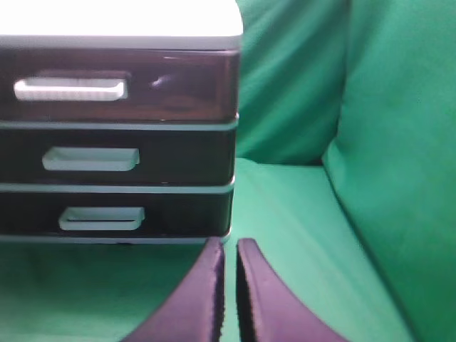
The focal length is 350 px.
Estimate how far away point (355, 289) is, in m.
0.475
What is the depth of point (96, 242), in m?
0.488
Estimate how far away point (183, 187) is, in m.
0.438
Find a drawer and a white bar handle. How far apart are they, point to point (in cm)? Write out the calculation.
Drawer: at (121, 85), depth ≈ 35.7 cm
White bar handle: at (70, 89), depth ≈ 35.1 cm
Offset across the image ≈ 4.9 cm
Depth offset = 35.7 − 35.1 = 0.6 cm
Total distance = √(offset across the image² + depth offset²) = √(4.9² + 0.6²) = 4.9 cm
